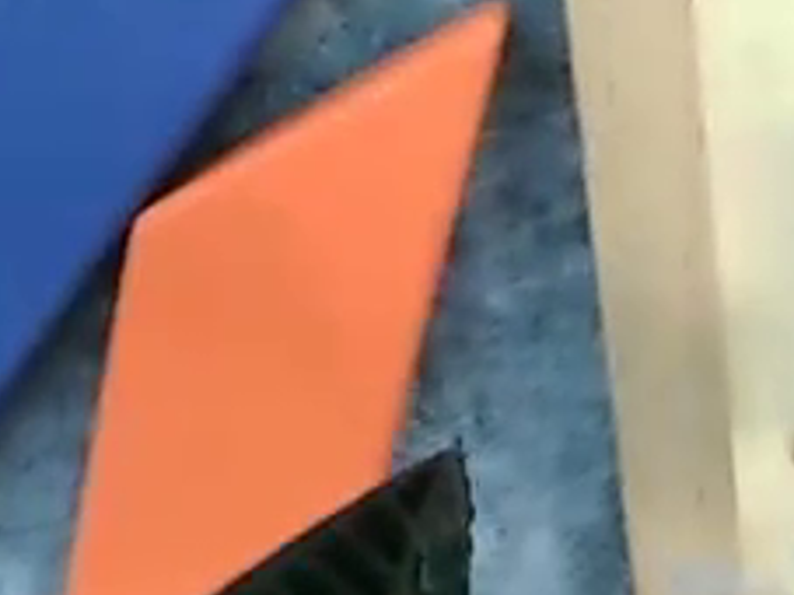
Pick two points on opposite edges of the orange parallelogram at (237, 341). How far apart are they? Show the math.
True size ≈ 2.5 cm
Endpoints: (116, 309), (410, 388)
Size in pixels = √((410 - 116)² + (388 - 309)²) = 304 px
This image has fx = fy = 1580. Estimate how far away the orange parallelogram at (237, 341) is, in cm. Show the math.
Distance from the camera = focal length × true size / size in pixels = 1580 × 2.5 / 304 = 13.0 cm
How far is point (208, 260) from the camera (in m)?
0.13
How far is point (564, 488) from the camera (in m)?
0.14
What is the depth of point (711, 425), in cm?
13.7
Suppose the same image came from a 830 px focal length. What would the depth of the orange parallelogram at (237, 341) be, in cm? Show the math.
Distance from the camera = focal length × true size / size in pixels = 830 × 2.5 / 304 = 6.8 cm
